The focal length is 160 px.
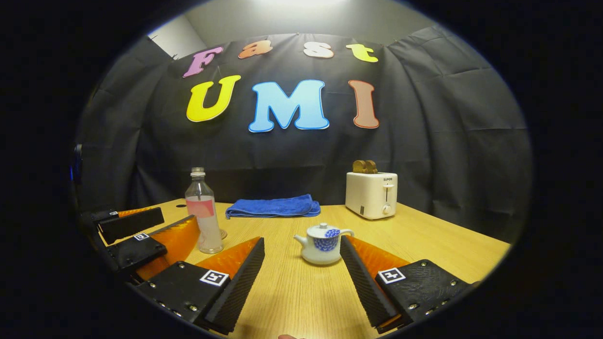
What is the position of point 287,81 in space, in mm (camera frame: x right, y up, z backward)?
(-66, 497, -652)

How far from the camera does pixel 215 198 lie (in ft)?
2.17

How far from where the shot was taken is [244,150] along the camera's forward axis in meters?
0.65

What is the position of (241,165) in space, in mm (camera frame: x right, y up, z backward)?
(-269, 22, -652)

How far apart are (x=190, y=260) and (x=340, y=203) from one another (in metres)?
0.62

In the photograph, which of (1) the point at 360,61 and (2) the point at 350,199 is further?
(1) the point at 360,61

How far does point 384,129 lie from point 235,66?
913 millimetres

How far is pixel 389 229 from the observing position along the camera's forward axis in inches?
13.83

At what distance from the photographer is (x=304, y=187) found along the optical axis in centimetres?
66.2

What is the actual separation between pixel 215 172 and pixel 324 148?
519 mm

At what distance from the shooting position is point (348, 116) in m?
0.66

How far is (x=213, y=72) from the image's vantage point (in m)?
0.64

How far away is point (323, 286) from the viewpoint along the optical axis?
0.552ft

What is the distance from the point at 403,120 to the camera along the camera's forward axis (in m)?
0.64

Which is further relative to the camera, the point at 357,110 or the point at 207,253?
the point at 357,110

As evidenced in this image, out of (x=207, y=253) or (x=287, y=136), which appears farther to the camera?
(x=287, y=136)

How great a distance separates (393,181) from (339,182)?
27.0 cm

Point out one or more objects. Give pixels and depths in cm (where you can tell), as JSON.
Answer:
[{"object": "teapot", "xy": [322, 243], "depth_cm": 23.0}, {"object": "blue towel", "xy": [272, 207], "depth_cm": 53.9}, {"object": "toaster", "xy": [372, 194], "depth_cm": 43.2}, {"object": "desk", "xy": [425, 236]}]
